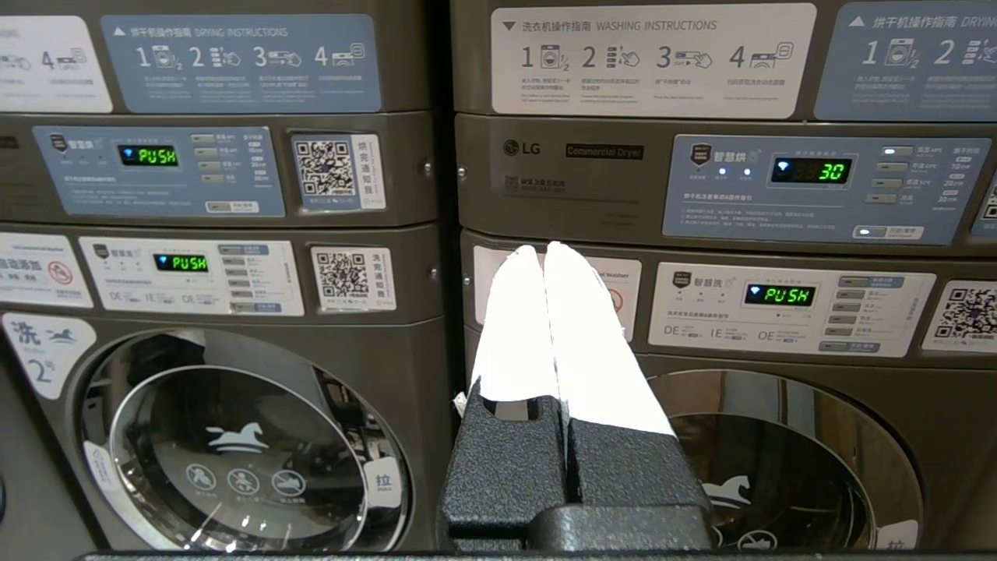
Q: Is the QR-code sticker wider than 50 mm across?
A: Yes
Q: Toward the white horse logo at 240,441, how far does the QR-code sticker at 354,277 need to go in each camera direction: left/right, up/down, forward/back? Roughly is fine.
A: Left: 222 mm / down: 253 mm / forward: 145 mm
